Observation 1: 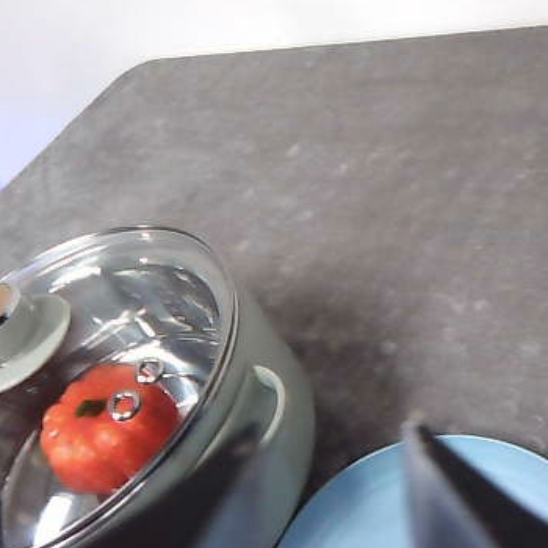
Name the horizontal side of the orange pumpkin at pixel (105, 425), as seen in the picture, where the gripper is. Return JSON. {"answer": "right"}
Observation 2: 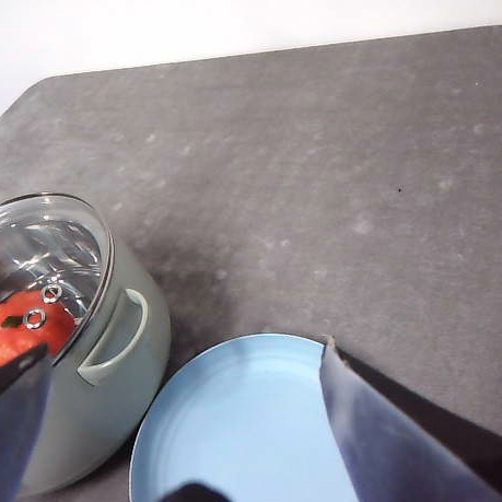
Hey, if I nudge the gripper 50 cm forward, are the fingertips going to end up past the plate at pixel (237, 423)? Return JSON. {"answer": true}
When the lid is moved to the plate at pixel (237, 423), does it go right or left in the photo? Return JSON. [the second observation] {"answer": "right"}
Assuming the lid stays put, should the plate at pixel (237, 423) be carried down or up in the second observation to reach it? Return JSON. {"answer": "up"}
